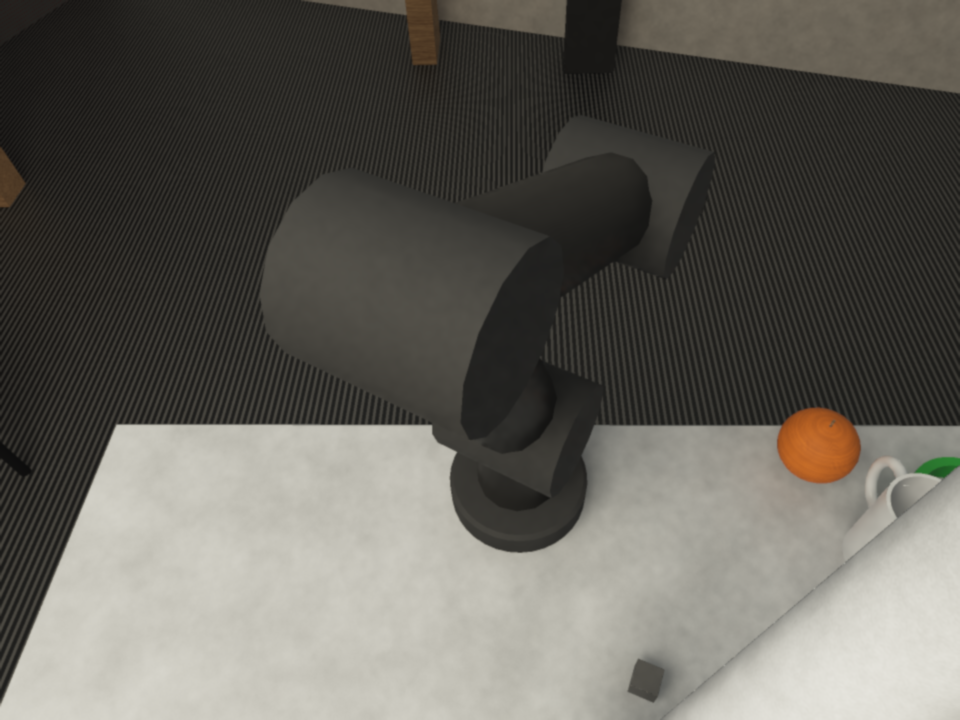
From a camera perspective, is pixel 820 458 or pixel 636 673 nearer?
pixel 636 673

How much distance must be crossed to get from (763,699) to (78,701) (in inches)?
24.08

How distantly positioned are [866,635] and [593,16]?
2.952 metres

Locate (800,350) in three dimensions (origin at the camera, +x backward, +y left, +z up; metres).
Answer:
(-1.978, -0.910, 0.027)

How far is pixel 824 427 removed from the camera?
2.144 feet

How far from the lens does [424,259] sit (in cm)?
29.3

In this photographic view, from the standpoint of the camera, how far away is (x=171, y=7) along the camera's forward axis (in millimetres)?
3448

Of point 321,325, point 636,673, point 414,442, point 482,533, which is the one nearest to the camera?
point 321,325

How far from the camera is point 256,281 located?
2.239 meters

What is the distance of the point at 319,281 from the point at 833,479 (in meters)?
0.557

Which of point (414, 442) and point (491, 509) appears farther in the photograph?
point (414, 442)

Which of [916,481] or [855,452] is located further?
[855,452]

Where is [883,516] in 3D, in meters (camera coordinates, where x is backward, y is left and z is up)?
(-0.576, -0.334, -0.129)

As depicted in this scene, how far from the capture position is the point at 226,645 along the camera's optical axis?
619 millimetres

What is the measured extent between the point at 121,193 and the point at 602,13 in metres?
1.945

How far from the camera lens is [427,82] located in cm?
292.8

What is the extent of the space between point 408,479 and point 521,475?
194mm

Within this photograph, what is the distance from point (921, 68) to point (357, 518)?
3.013 m

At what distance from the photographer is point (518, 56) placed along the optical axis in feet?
9.931

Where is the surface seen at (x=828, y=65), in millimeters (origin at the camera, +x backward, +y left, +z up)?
(-2813, -1408, 1189)

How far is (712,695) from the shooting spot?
0.772ft

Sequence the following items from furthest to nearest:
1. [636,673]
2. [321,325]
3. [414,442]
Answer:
[414,442] → [636,673] → [321,325]

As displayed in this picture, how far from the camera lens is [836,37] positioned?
2.726 meters
